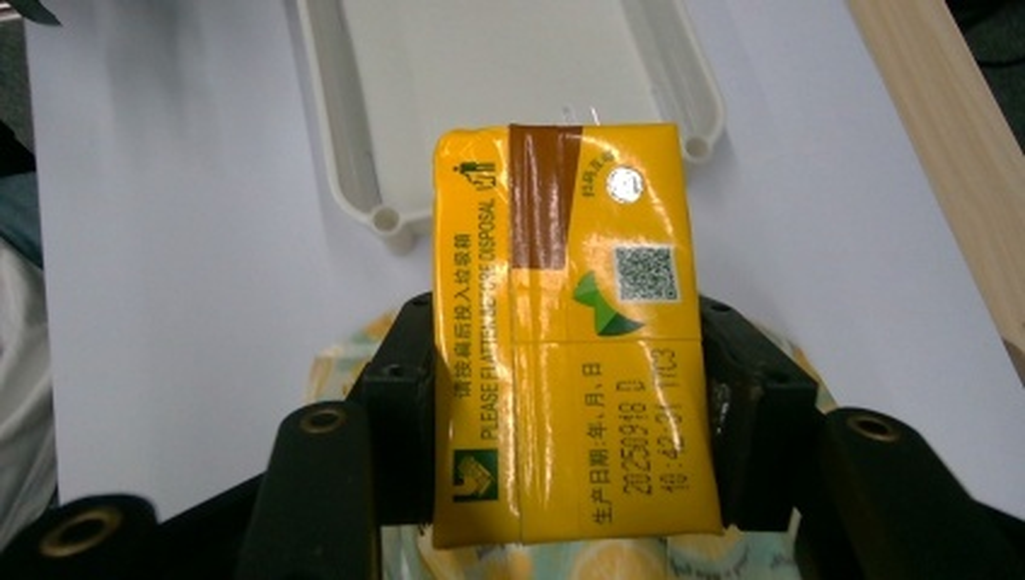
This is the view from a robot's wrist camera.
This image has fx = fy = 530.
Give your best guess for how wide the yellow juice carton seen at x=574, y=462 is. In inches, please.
Somewhere near 1.6 inches.

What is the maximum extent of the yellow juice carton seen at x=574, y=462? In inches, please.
Probably 2.4 inches.

